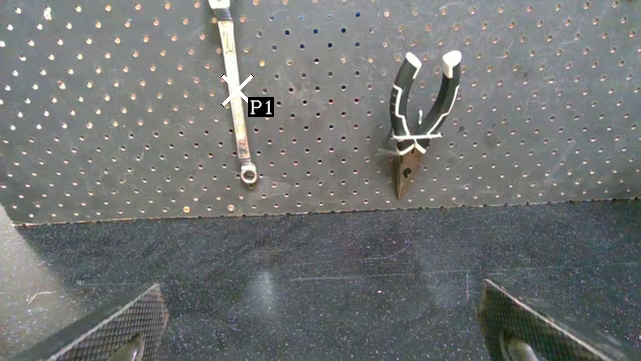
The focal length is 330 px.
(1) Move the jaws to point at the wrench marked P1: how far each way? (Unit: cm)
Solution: Left: 8.9 cm / up: 1.2 cm.
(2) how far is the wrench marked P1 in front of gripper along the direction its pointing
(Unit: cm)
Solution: 24.4 cm.
